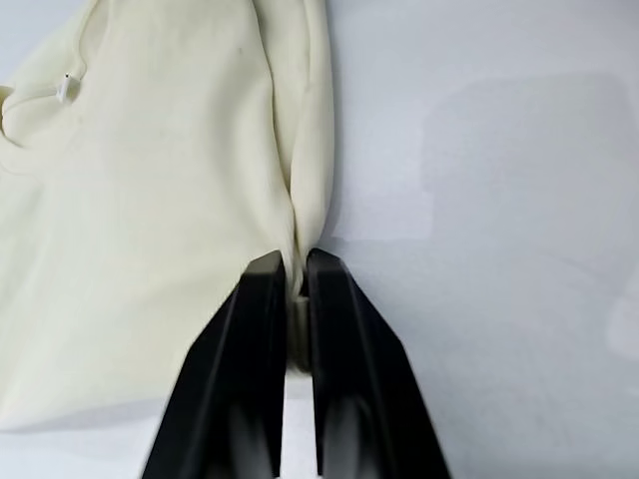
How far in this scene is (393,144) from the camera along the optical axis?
0.10 m

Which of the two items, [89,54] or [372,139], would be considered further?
[89,54]

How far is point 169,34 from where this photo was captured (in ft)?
0.45

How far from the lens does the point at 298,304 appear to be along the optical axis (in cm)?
8.1

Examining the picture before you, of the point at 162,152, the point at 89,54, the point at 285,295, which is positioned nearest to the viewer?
the point at 285,295

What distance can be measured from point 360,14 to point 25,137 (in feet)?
0.71

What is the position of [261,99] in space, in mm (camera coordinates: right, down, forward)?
(-21, -56, 110)

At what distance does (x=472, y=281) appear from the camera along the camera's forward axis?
0.280 feet

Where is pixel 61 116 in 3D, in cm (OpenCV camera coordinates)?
(-15.1, -8.0, 17.7)

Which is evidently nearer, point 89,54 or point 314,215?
point 314,215

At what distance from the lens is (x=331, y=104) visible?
103 millimetres

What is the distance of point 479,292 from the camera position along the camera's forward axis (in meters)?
0.08

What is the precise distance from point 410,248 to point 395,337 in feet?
0.12

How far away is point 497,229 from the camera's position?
8.5 cm

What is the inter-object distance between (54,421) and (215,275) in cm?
10.7

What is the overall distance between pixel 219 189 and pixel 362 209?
2.02 inches

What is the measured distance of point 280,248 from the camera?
0.306 ft

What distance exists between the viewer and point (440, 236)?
0.295ft

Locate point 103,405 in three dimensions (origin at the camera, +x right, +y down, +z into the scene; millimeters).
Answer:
(-83, 60, 117)

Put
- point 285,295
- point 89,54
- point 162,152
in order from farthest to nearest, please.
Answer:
point 89,54 → point 162,152 → point 285,295

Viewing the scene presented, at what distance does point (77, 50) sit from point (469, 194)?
232 millimetres

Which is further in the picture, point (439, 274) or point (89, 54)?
point (89, 54)
